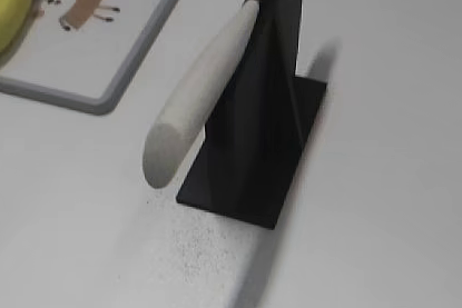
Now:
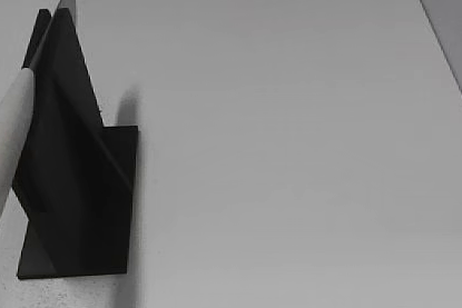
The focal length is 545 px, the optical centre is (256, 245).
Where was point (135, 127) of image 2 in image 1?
[324, 84]
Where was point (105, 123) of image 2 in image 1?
[296, 72]
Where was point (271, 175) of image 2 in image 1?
[451, 174]
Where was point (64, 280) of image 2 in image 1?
[215, 217]
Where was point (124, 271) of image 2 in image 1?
[271, 227]
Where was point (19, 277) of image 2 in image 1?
[177, 200]
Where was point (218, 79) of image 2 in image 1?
[426, 55]
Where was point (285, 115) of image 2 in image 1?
out of view
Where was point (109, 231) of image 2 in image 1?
[270, 182]
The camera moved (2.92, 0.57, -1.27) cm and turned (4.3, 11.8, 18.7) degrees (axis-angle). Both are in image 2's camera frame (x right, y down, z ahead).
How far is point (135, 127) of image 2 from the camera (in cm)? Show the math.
Match in image 1: (324, 84)
Lens distortion: small
With the camera's turn undone = (324, 84) rotated by (-4.3, -11.8, -18.7) degrees = (165, 131)
Disparity in x = 165 - 135 = 30 px
Pixels from centre = 165 - 256 = -91 px
Depth = (focal length * move right - pixels from centre * move ahead) / disparity = (545 * 2.92 - (-91) * (-1.27)) / 30 = (1591.4 - 115.57) / 30 = 1475.83 / 30 = 49.2 cm
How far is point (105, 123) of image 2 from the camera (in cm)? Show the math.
Match in image 1: (296, 72)
Lens distortion: small
With the camera's turn undone = (296, 72) rotated by (-4.3, -11.8, -18.7) degrees = (134, 128)
Disparity in x = 134 - 105 = 29 px
Pixels from centre = 134 - 256 = -122 px
Depth = (focal length * move right - pixels from centre * move ahead) / disparity = (545 * 2.92 - (-122) * (-1.27)) / 29 = (1591.4 - 154.94) / 29 = 1436.46 / 29 = 49.5 cm
